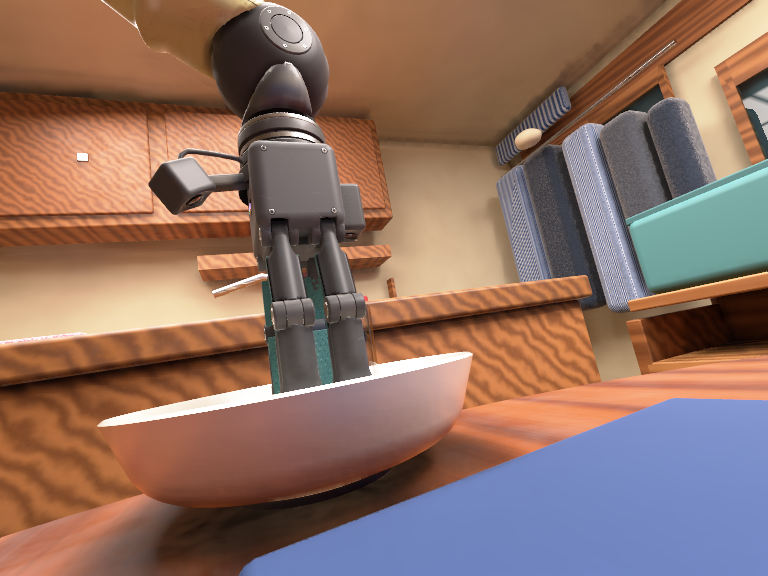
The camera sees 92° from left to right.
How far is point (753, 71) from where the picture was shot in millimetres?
1503

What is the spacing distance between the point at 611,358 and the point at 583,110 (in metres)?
1.533

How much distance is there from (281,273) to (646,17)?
258.9 centimetres

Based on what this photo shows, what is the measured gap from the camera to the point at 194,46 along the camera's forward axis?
0.261m

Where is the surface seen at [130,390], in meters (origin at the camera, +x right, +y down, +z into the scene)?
(-0.419, 0.169, 0.607)

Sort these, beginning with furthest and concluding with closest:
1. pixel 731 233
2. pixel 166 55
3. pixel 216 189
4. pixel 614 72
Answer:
pixel 614 72, pixel 166 55, pixel 731 233, pixel 216 189

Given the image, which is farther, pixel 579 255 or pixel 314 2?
pixel 579 255

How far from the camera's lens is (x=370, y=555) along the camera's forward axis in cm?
7.5

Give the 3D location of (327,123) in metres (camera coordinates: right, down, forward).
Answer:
(-0.316, -0.919, 2.050)

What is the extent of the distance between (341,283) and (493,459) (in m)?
0.127

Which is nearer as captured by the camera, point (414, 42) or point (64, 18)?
point (64, 18)

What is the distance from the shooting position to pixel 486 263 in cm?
260.4

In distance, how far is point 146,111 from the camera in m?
1.732

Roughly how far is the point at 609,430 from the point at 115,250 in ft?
7.319

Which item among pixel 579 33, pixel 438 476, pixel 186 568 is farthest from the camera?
pixel 579 33

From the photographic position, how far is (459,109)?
92.85 inches

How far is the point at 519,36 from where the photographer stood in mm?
1861

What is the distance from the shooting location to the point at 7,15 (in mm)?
1343

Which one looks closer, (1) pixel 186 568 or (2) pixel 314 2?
(1) pixel 186 568

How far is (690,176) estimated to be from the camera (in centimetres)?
146.5

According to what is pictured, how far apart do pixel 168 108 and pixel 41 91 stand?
20.93 inches

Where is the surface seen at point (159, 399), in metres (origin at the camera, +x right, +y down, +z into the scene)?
(-0.378, 0.188, 0.617)

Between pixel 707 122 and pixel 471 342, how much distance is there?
179.0 cm
